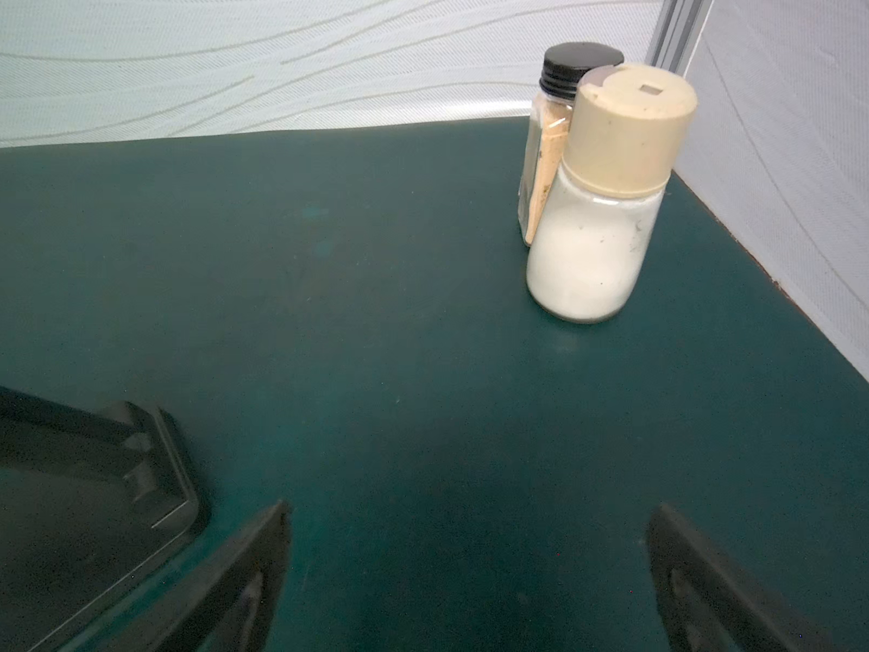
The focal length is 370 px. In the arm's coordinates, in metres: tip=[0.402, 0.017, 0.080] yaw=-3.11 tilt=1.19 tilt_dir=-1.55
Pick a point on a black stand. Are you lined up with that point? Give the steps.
Black stand: pixel (82, 551)
Where the gripper would land, going straight down: (462, 569)
Error right in the picture ≈ -0.139 m
Error up in the picture ≈ 0.005 m
Picture right, in the arm's axes = (cos(yaw), sin(yaw)) = (cos(-3.11), sin(-3.11)) = (-1.000, -0.032)
Picture up, in the arm's axes = (-sin(yaw), cos(yaw)) = (0.032, -1.000)
Move = error right × picture right + error up × picture up = -0.139 × (-1.000, -0.032) + 0.005 × (0.032, -1.000) = (0.139, -0.001) m
Target = tip + move = (0.402, 0.017) + (0.139, -0.001) = (0.541, 0.016) m
Length of the move = √(0.139² + (-0.001)²) = 0.139 m
Lined up (within 0.02 m)? 0.139 ≥ 0.02, so no
